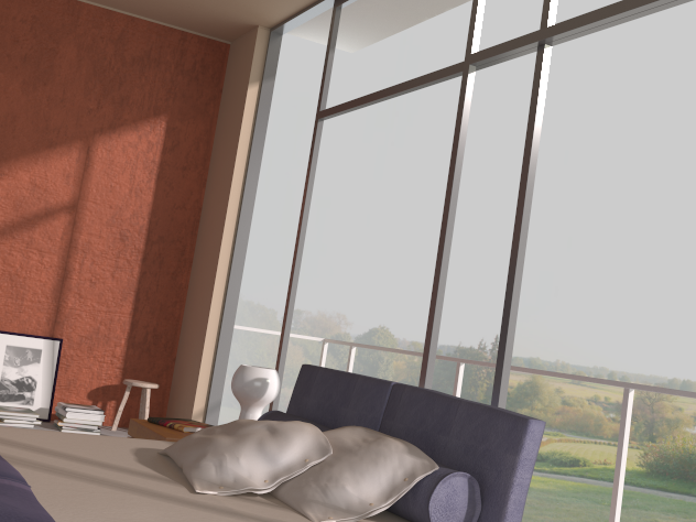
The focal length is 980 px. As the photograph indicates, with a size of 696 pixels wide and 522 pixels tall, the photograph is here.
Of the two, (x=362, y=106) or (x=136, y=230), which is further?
(x=136, y=230)

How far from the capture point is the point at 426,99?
943 inches

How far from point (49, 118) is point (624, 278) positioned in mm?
17869

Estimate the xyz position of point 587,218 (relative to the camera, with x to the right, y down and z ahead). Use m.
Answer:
(5.63, -1.00, 22.75)

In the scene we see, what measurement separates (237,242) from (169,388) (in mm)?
1227

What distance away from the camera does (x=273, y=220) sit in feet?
80.3

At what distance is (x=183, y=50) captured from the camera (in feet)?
23.4

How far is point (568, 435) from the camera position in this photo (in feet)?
73.1

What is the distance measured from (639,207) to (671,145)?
1637mm

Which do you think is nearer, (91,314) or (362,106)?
(362,106)

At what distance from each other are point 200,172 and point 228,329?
4.17 ft

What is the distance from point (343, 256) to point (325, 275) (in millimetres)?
650

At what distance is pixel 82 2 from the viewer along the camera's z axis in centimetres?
681

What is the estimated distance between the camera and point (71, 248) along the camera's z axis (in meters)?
6.77

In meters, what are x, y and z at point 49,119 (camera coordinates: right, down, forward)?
(-2.04, -0.97, 6.71)

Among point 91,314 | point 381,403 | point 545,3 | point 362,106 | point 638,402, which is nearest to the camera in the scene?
point 381,403

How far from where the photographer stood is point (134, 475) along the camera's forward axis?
10.3 ft

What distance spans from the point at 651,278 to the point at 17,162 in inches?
715

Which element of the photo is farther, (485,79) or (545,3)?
(485,79)

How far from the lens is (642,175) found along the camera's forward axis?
22574 millimetres

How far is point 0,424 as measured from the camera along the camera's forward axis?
20.0ft

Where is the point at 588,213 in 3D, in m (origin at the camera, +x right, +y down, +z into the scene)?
(5.66, -1.13, 22.75)

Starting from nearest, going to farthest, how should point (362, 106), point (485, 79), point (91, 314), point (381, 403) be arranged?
point (381, 403) < point (362, 106) < point (91, 314) < point (485, 79)
